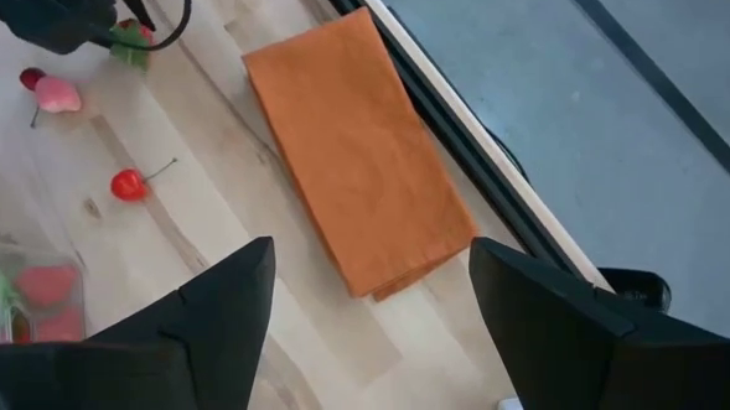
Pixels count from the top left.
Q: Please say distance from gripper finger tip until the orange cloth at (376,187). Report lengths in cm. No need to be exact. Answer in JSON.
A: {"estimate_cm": 24}
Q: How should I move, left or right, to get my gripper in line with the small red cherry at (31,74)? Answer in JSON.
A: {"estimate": "left"}
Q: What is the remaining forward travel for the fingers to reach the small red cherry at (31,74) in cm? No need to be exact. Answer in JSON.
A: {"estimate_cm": 25}
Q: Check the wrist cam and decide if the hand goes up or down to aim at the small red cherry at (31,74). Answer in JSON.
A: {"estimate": "up"}
